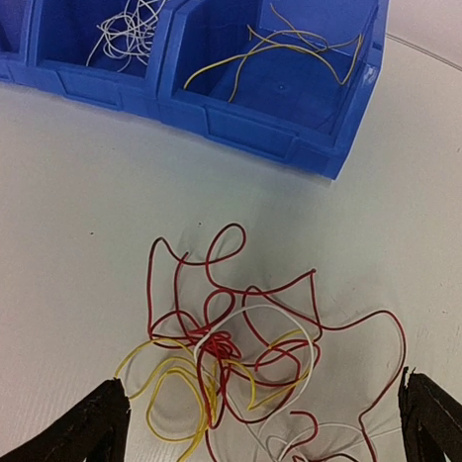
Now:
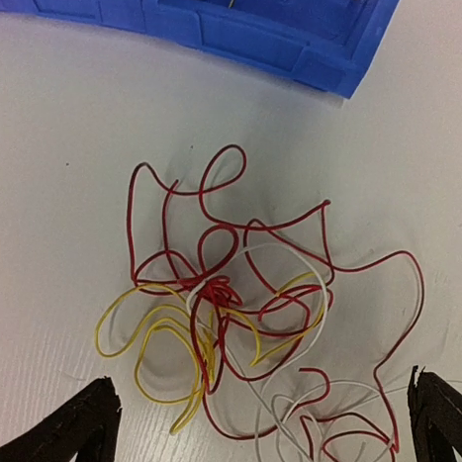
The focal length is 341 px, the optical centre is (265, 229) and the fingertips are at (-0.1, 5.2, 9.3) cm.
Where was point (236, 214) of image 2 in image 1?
[237, 281]
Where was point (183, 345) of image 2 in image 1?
[190, 389]
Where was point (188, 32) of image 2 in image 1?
[196, 123]
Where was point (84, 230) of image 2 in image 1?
[107, 290]
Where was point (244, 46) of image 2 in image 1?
[244, 136]
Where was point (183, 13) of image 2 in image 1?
[192, 107]
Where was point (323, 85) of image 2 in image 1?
[312, 169]
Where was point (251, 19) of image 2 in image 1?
[249, 113]
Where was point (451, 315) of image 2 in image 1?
[434, 366]
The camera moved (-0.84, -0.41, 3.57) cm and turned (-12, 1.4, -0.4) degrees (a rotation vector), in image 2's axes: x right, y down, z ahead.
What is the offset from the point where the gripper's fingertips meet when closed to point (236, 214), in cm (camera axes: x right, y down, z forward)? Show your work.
Match in image 1: (237, 281)
Lens distortion: small
Without the rotation = (237, 281) rotated by (12, -1.4, 0.4) degrees = (229, 209)
Disparity in x = 229 − 236 = -7 px, too small to triangulate
Depth by eye ≈ 20.9 cm
Right of the camera = (x − centre x) × depth ÷ focal length = (236 − 265) × 20.9 ÷ 341 = -1.8 cm
Down from the camera = (y − centre y) × depth ÷ focal length = (214 − 229) × 20.9 ÷ 341 = -0.9 cm
From the fingertips = (right, down, depth) − fingertips = (-1.8, -0.9, 20.9) − (-0.1, 5.2, 9.3) = (-1.7, -6.1, 11.6) cm
Between the fingers? no
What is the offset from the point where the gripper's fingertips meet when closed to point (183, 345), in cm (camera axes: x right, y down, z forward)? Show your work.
Match in image 1: (190, 389)
Lens distortion: too large to triangulate
Depth by eye ≈ 18.4 cm
Right of the camera ≈ -4.7 cm
Down from the camera ≈ 6.7 cm
From the fingertips = (right, down, depth) − fingertips = (-4.7, 6.7, 18.4) − (-0.1, 5.2, 9.3) = (-4.6, 1.5, 9.1) cm
Between the fingers? no
